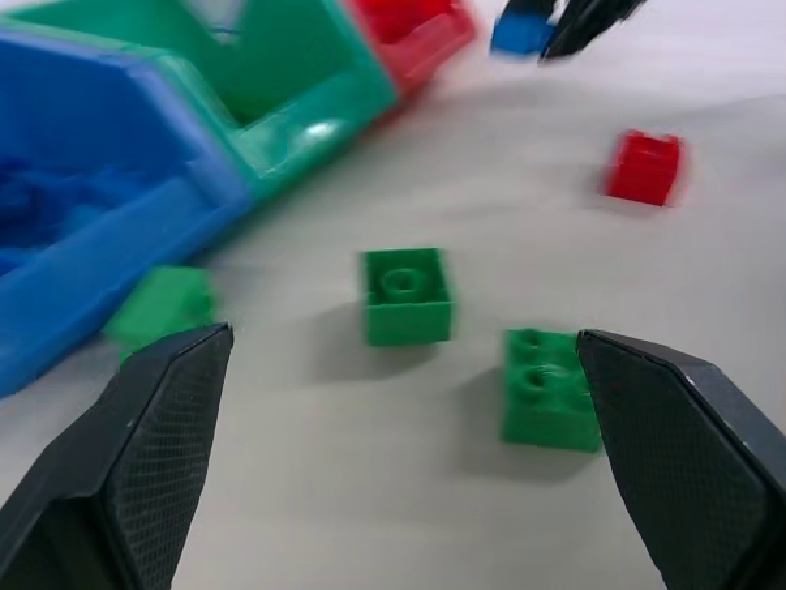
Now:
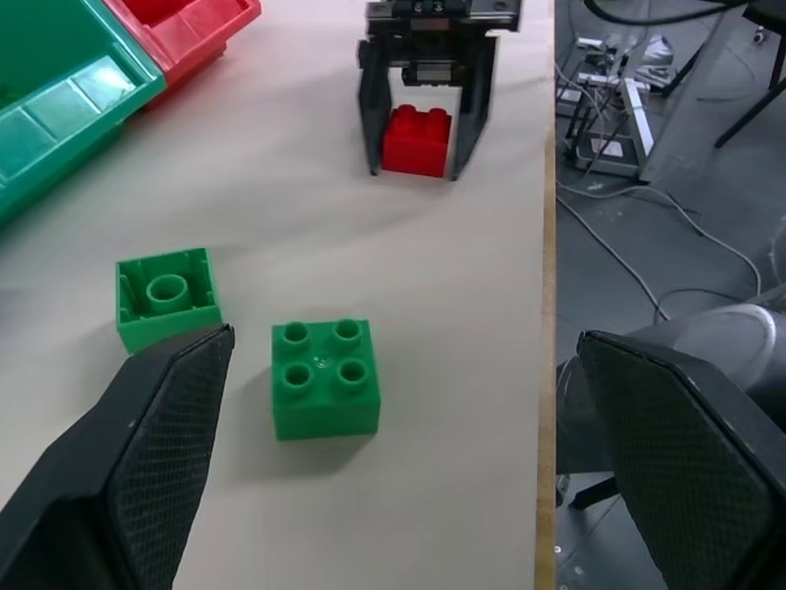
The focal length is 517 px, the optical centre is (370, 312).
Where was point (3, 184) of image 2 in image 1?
[262, 175]
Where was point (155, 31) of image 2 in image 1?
[390, 51]
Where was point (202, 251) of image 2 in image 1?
[435, 251]
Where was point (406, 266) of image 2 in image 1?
[632, 289]
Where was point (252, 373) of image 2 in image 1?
[474, 372]
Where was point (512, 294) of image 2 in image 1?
[762, 331]
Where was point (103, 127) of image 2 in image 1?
[341, 134]
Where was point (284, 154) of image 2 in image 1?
[499, 169]
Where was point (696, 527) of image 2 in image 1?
on the gripper
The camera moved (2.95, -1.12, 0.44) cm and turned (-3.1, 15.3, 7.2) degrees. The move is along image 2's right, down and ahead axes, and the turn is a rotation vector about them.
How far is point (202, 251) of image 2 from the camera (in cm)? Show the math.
Match in image 1: (435, 251)
Lens distortion: small
Without the rotation = (435, 251) rotated by (3.1, -15.3, -7.2) degrees = (286, 223)
Disparity in x = 286 - 202 = 84 px
Pixels from centre = 286 - 370 = -84 px
Depth = (focal length × move right - pixels from centre × move ahead) / disparity = (517 × 2.95 - (-84) × 0.44) / 84 = (1525.15 - (-36.96)) / 84 = 1562.11 / 84 = 18.6 cm
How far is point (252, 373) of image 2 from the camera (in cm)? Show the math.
Match in image 1: (474, 372)
Lens distortion: small
Without the rotation = (474, 372) rotated by (3.1, -15.3, -7.2) degrees = (339, 338)
Disparity in x = 339 - 252 = 87 px
Pixels from centre = 339 - 370 = -31 px
Depth = (focal length × move right - pixels from centre × move ahead) / disparity = (517 × 2.95 - (-31) × 0.44) / 87 = (1525.15 - (-13.64)) / 87 = 1538.79 / 87 = 17.7 cm
